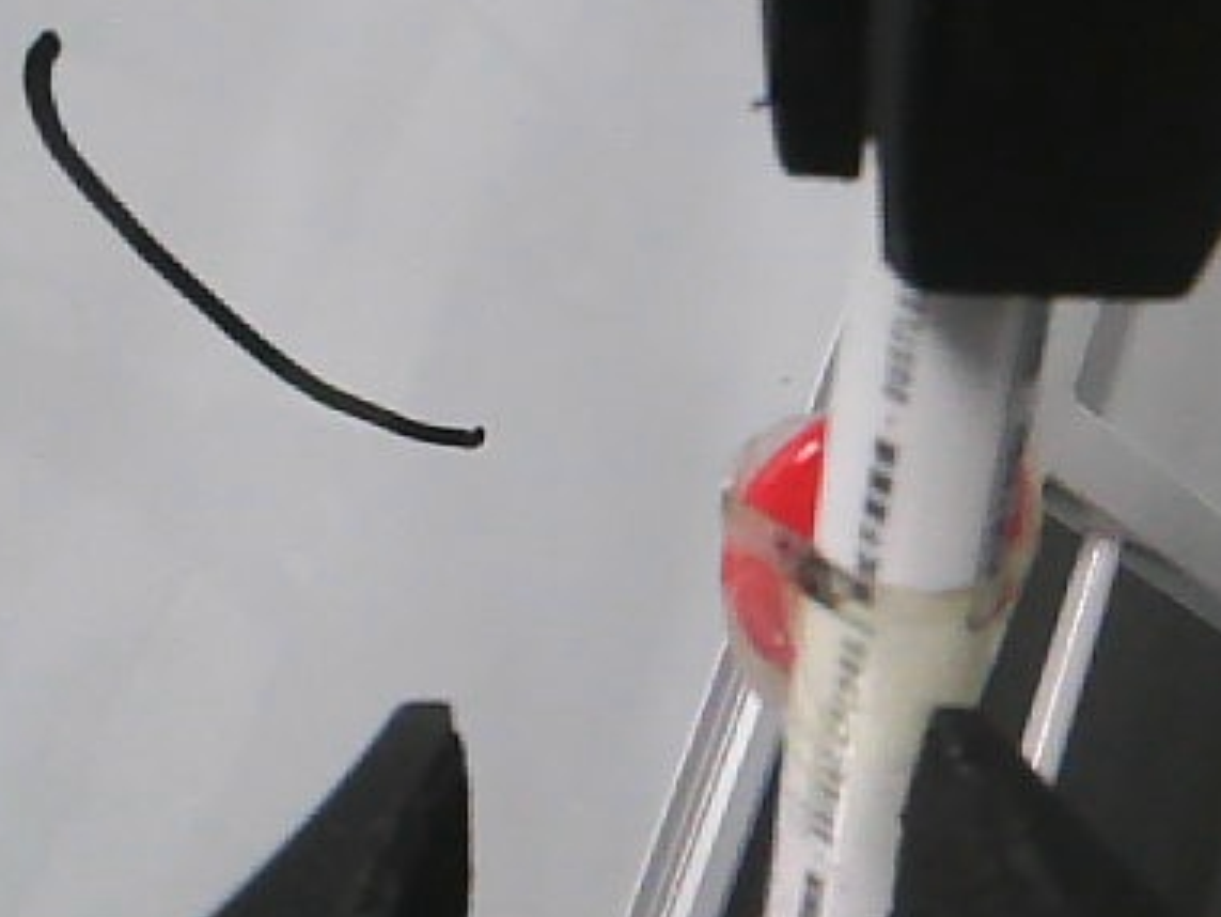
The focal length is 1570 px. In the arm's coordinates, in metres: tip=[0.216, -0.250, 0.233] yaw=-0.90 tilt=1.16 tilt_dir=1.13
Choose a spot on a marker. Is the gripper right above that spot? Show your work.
Marker: pixel (895, 630)
Spot straight below the gripper: (827, 874)
Error right in the image ≈ 0.016 m
Error up in the image ≈ 0.013 m
Image right, in the arm's axes = (cos(yaw), sin(yaw)) = (cos(-0.90), sin(-0.90)) = (0.622, -0.783)
Image up, in the arm's axes = (-sin(yaw), cos(yaw)) = (0.783, 0.622)
Move = error right · image right + error up · image up = 0.016 · (0.622, -0.783) + 0.013 · (0.783, 0.622) = (0.020, -0.004) m
Target = tip + move = (0.216, -0.250) + (0.020, -0.004) = (0.236, -0.254) m
Distance to move = √(0.020² + (-0.004)²) = 0.02040 m
Lined up (within 0.02 m)? 0.02040 ≥ 0.02, so no
